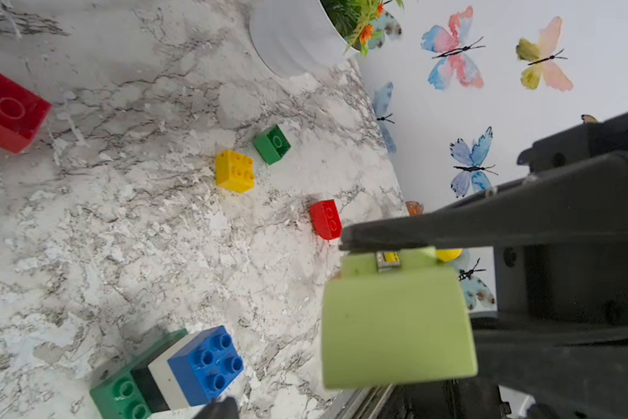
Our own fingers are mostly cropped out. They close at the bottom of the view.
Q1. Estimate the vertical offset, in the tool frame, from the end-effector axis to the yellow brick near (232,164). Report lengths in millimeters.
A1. In the gripper's own frame, the vertical correction needed to align with the yellow brick near (232,164) is 65 mm down.

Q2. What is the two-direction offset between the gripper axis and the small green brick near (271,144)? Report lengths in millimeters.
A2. The gripper should go 114 mm to the left and 70 mm down.

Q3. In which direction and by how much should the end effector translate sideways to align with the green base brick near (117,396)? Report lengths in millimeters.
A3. About 158 mm to the left, I think.

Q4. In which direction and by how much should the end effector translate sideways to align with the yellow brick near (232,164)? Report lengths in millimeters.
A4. About 138 mm to the left, I think.

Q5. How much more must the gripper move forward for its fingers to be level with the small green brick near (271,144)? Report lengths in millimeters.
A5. Around 359 mm to go.

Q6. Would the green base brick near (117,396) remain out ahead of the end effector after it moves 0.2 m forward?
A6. No.

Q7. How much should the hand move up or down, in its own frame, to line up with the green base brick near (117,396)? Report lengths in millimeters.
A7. In the gripper frame, the vertical correction needed to align with the green base brick near (117,396) is 128 mm down.

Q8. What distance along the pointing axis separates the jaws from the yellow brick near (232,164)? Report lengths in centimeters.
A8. 29.7 cm along the approach axis.

